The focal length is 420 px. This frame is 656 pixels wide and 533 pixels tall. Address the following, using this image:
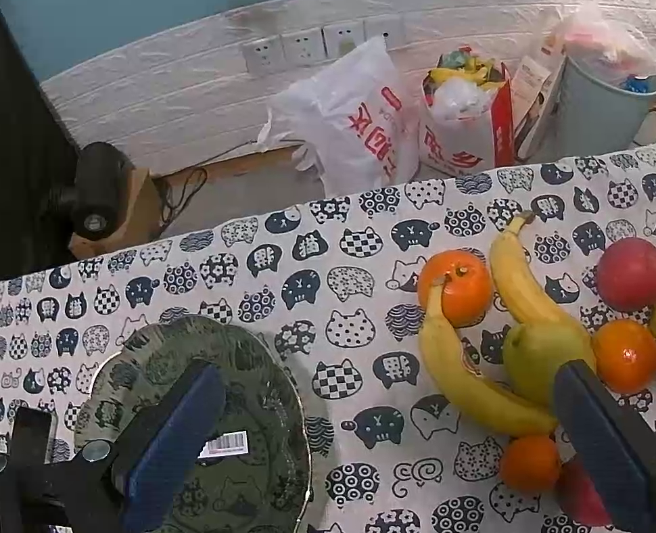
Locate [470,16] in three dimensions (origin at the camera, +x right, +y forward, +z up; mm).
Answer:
(288, 729, 533)

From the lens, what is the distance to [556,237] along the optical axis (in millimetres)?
385

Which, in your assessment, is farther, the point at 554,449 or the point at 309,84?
the point at 309,84

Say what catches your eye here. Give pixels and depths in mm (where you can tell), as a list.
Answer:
- green glass plate (228, 519)
- cat-print tablecloth (268, 276): 406 mm

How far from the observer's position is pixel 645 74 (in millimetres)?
594

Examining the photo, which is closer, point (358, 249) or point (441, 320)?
point (441, 320)

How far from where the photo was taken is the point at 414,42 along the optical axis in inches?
30.90

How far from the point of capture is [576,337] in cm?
27.7

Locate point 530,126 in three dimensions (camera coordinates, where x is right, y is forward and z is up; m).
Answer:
(0.448, 0.814, 0.314)

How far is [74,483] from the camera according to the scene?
0.07 m

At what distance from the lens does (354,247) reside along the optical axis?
0.40 metres

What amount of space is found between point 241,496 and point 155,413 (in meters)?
0.28

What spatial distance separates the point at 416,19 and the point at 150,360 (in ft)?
2.58

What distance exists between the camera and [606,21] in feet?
1.92

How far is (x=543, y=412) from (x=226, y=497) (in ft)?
0.89

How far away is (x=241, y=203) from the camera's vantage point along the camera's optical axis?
38.74 inches

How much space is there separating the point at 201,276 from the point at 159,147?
680mm

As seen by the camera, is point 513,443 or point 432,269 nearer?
point 513,443
